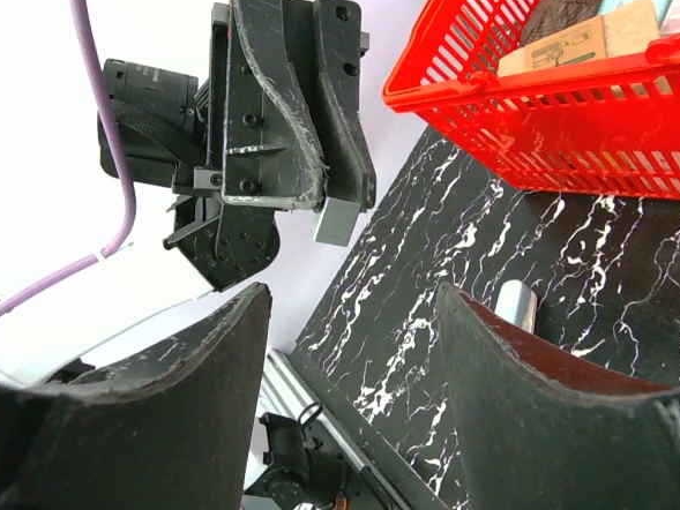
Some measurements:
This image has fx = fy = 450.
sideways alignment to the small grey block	Left: 6 mm
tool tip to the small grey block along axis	21 mm
